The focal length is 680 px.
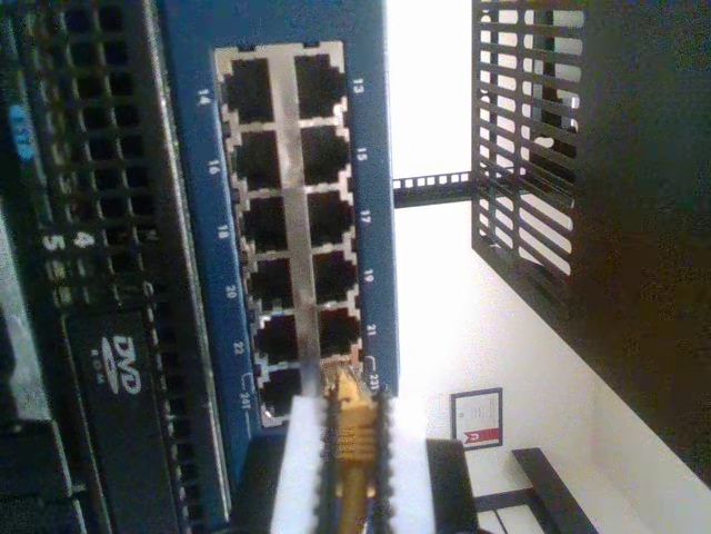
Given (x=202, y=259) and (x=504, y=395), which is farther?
(x=504, y=395)

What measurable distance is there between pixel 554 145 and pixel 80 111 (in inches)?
13.36

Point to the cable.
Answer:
(351, 445)

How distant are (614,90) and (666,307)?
108mm

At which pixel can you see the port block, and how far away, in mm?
[292,223], 146 mm

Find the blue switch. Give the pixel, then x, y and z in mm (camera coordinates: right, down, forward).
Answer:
[377, 168], at (3, -21, 145)

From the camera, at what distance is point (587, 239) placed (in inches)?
15.00

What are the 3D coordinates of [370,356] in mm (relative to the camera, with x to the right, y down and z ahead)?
(2, 22, 162)

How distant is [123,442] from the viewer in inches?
5.71

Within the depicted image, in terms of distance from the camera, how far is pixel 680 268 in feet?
0.974

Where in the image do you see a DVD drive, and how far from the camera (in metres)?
(116, 367), 0.138 metres

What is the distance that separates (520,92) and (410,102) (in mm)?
1458

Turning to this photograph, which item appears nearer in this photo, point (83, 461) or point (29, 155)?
point (29, 155)

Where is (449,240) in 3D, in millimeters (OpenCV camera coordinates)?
(332, -92, 2615)

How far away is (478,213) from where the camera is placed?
568 mm

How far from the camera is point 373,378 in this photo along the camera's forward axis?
0.163 metres

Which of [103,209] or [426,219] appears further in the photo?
[426,219]

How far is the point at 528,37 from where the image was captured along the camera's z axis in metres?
0.425

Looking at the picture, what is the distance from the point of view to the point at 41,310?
0.131 m

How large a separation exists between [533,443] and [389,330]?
2.990 metres

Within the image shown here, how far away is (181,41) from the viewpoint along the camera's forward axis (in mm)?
128
